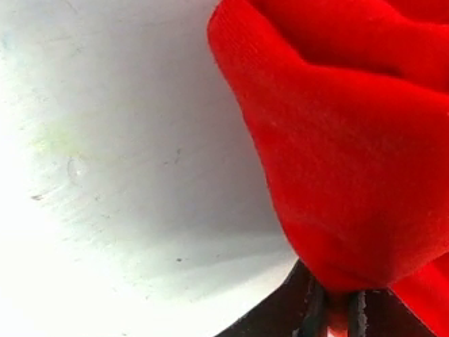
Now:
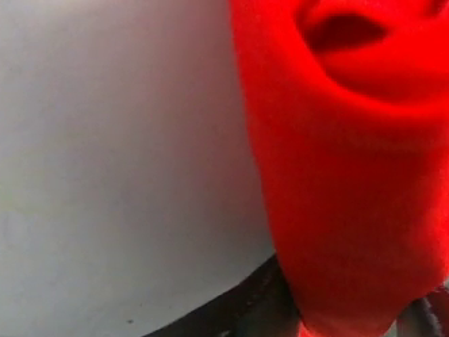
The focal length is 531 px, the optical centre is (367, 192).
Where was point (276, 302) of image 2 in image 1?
on the gripper
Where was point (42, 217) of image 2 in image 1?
[101, 165]
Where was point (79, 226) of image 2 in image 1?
[132, 177]
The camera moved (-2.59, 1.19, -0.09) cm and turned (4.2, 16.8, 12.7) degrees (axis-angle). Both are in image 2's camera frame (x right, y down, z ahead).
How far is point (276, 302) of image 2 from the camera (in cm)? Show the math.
In image 1: it moves with the camera, so can't triangulate
Estimated depth ≈ 11.3 cm
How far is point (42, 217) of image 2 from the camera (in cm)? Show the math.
In image 1: (101, 165)
Lens distortion: small
Corrected for the turn = (101, 165) rotated by (-4.2, -16.8, -12.7) degrees = (-130, 295)
Shift in x = -130 - 42 = -172 px
Pixels from centre = -130 - 367 = -497 px
Depth = (focal length * move right - pixels from centre * move ahead) / shift = (531 * (-2.59) - (-497) * (-0.09)) / (-172) = (-1375.29 - 44.73) / (-172) = -1420.02 / (-172) = 8.3 cm
